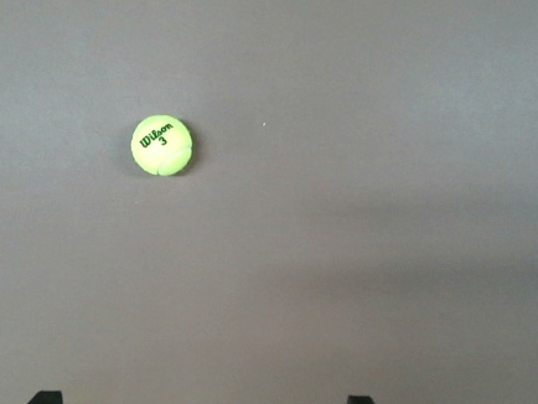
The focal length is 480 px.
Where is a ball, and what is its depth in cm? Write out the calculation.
Position in the image: (161, 145)
Edge pixels: (161, 115), (161, 175)
Size in pixels = 175 - 115 = 60 px
True size ≈ 6.6 cm
Depth = focal length × true size / size in pixels = 480 × 6.6 / 60 = 52.8 cm
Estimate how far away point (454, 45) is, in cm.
56.3
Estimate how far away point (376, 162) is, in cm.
58.8
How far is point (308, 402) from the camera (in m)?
0.644
